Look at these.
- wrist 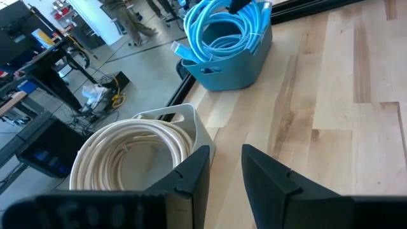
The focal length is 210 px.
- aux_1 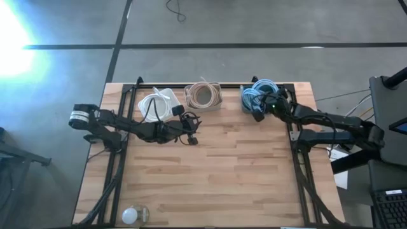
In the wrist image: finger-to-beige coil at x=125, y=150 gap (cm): 24.4
